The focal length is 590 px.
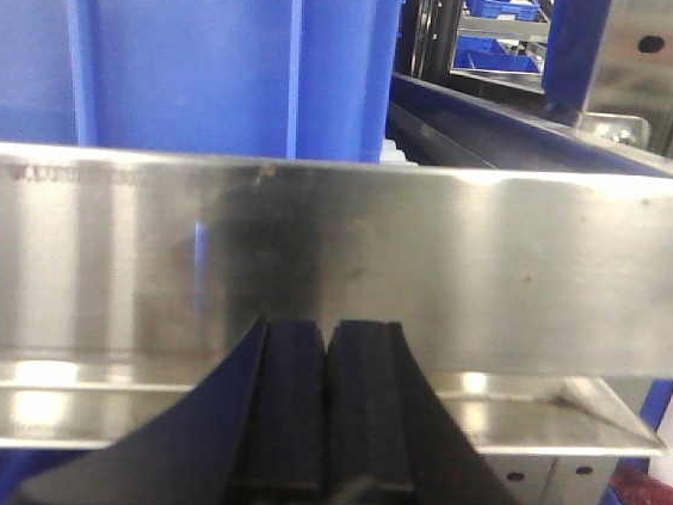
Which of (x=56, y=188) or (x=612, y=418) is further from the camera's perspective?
(x=612, y=418)

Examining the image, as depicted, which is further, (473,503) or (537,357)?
(537,357)

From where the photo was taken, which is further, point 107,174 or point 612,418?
point 612,418

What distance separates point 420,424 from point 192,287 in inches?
4.44

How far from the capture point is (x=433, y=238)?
184 millimetres

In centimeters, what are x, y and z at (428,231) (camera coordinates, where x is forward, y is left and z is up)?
(18.3, -2.8, 0.7)

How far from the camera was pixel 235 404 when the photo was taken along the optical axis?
3.33 inches

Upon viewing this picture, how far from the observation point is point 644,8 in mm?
258

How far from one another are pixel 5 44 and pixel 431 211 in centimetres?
13.7

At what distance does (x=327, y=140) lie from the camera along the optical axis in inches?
7.43

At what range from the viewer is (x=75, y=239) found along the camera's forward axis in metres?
0.17

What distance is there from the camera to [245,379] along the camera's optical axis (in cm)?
9.3

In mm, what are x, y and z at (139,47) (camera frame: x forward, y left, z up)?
(168, 57, 60)

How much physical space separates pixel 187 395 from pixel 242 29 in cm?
11.6

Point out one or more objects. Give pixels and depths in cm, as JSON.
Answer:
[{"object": "steel shelf tray", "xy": [304, 250], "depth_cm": 18.0}]

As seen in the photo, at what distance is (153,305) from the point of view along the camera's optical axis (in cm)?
18.2

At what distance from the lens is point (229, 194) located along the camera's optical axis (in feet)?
0.56

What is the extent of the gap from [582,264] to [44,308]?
168mm
